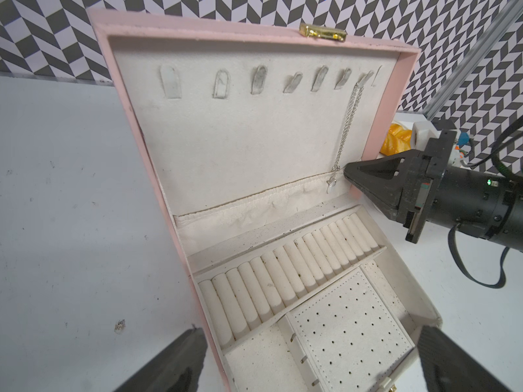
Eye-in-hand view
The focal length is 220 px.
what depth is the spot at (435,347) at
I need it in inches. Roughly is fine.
3

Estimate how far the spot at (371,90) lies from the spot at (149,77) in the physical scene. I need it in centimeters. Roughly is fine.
19

